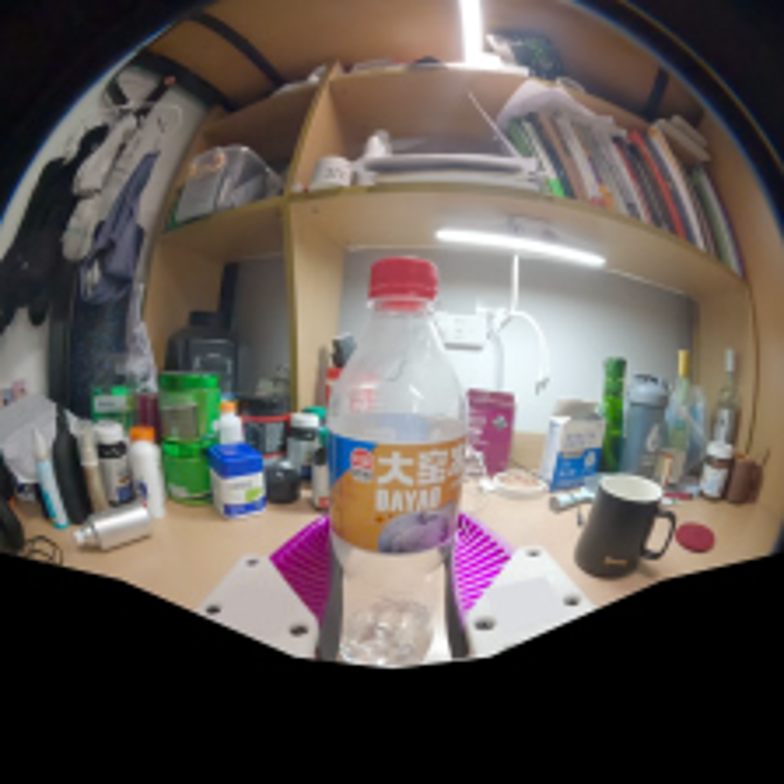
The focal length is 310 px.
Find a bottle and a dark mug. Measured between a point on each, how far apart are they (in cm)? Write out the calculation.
Bottle: at (397, 418), depth ≈ 9.2 cm
Dark mug: at (624, 509), depth ≈ 21.6 cm
Offset across the image ≈ 25.1 cm
Depth offset = 21.6 - 9.2 = 12.4 cm
Distance = √(offset across the image² + depth offset²) = √(25.1² + 12.4²) = 28.0 cm
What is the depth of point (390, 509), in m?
0.09
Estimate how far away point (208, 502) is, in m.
0.35
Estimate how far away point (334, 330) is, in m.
0.66
